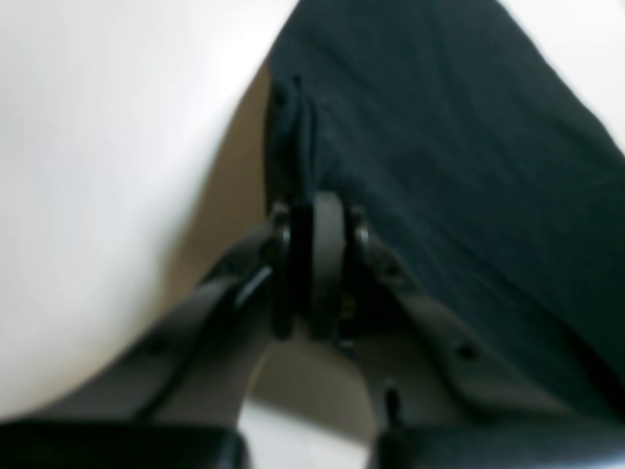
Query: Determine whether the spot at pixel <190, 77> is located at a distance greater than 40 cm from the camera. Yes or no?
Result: no
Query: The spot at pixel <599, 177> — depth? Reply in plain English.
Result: I'd estimate 29.5 cm.
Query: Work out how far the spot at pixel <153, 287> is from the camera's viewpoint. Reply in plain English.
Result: That's 16.6 cm.
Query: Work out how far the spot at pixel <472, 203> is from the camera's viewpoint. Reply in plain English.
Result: 24.3 cm, roughly.
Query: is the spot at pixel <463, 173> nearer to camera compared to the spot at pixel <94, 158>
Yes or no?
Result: no
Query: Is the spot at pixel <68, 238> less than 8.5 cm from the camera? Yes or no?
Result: no
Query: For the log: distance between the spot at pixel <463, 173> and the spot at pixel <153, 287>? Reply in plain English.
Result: About 20.5 cm apart.
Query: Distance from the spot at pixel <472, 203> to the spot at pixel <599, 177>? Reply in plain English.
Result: Roughly 14.2 cm.
